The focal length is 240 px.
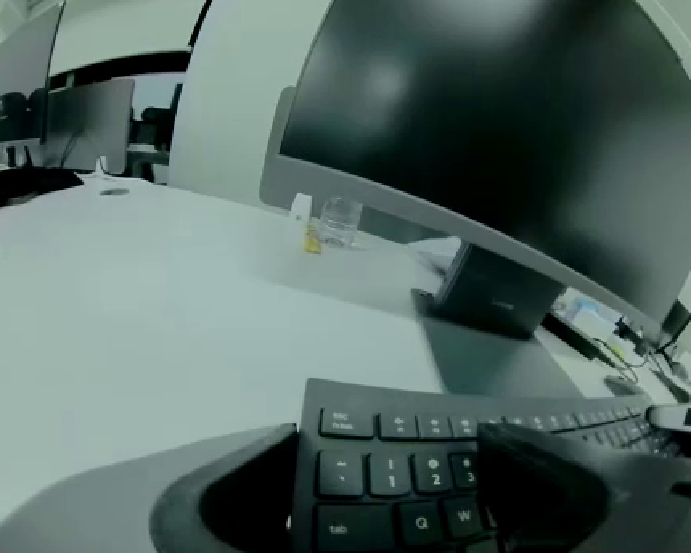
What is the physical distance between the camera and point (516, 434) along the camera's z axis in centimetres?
5.5

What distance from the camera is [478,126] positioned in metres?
0.139

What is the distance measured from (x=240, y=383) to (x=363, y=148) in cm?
17.2

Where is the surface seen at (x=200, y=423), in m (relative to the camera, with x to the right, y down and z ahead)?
(-0.085, 0.079, 0.116)

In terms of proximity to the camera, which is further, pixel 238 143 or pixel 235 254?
pixel 238 143

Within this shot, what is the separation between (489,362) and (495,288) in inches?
3.68

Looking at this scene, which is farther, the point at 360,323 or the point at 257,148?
the point at 257,148

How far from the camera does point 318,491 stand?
0.064 meters

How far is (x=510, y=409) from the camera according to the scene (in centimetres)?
9.6

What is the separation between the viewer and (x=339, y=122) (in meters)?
0.148

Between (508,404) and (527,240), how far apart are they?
5.28 inches

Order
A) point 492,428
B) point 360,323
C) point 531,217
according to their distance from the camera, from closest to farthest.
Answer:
point 492,428 → point 531,217 → point 360,323

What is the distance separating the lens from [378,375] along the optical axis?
179 millimetres

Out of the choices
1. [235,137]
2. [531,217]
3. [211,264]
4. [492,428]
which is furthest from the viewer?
[235,137]

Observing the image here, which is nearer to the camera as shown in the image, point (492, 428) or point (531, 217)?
point (492, 428)

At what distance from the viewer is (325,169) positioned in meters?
0.158

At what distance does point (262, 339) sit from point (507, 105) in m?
0.252

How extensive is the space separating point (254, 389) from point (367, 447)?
0.094 meters

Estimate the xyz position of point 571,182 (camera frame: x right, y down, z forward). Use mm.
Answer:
(177, -84, 141)

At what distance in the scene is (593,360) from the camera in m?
0.295

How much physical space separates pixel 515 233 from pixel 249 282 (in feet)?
0.845

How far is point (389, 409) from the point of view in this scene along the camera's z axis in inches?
3.67

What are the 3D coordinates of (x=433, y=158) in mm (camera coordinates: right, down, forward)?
(56, -82, 151)
